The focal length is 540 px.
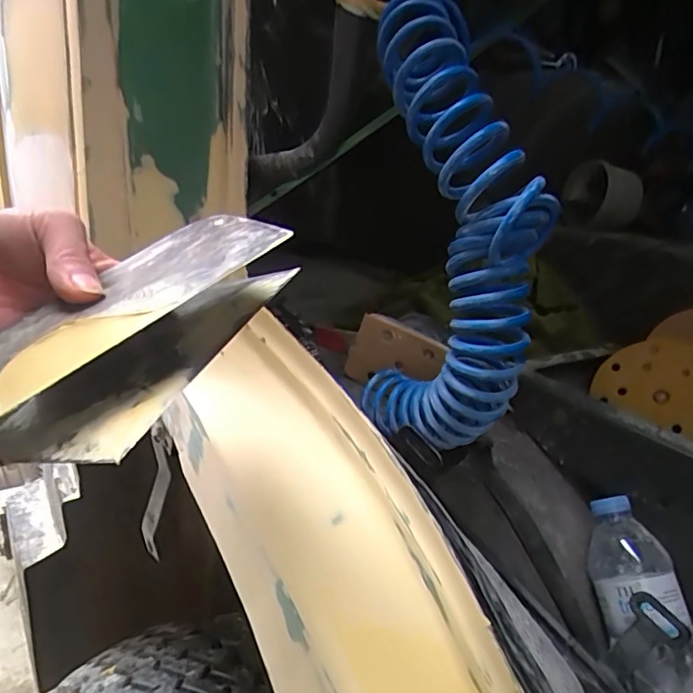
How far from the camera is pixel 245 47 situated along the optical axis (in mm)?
423

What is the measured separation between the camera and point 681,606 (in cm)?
41.3

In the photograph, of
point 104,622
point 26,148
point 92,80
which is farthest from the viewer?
point 104,622

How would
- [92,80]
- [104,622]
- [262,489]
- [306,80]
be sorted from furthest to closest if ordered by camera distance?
[104,622], [306,80], [92,80], [262,489]

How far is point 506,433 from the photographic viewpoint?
531 mm

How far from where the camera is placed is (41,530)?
1049mm

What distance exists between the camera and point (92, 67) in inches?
16.44

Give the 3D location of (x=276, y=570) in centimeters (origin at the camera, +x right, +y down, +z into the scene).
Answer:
(-4.3, 14.0, 33.4)

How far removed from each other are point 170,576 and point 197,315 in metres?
1.329

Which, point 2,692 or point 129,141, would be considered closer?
point 129,141

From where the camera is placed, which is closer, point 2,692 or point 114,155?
point 114,155

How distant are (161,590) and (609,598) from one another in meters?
1.251

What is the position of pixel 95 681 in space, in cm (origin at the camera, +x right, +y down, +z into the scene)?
(-43.4, 58.0, 92.7)

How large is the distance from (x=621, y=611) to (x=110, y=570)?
1301mm

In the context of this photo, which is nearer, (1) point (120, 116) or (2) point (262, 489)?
(2) point (262, 489)

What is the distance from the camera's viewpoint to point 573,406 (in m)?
0.500

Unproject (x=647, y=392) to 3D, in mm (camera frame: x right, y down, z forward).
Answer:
(336, 52, 594)

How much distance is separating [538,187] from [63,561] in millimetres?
1484

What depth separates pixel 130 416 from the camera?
0.723ft

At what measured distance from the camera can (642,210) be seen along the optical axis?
0.864m

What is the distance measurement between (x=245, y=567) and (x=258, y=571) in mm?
18

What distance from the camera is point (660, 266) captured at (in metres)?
0.695

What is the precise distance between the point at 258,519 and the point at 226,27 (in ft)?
1.219
